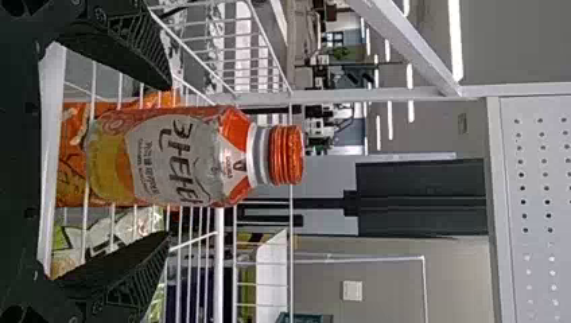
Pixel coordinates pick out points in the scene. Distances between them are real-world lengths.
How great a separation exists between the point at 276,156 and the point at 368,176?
121.6cm

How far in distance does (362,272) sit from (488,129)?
1.75 m

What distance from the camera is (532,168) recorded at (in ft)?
1.11

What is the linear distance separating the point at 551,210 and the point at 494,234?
2.63 inches

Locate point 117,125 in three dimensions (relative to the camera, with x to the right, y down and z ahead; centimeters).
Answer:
(-10.1, -2.1, 17.4)

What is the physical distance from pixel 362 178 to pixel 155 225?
1064mm

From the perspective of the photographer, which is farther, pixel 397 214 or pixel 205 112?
pixel 397 214

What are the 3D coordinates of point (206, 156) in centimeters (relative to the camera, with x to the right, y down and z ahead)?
(-4.3, -0.2, 16.1)

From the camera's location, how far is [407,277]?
183.7 centimetres

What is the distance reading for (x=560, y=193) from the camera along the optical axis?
1.090 ft

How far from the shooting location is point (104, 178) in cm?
17.1

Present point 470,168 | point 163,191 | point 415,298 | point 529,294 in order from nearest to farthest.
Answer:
point 163,191
point 529,294
point 470,168
point 415,298

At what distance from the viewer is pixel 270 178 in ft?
0.58

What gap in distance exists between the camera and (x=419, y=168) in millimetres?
1280

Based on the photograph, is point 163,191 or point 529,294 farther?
point 529,294

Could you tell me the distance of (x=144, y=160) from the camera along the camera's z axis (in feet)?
0.54

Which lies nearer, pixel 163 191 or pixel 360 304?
pixel 163 191

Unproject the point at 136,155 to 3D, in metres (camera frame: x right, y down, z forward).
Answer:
(-0.085, -0.003, 0.166)

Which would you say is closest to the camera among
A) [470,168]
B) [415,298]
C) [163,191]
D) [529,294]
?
[163,191]

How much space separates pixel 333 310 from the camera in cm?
191.9

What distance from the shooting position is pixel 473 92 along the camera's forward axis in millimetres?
358

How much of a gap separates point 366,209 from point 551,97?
3.080 ft

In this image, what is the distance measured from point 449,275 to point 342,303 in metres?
0.69
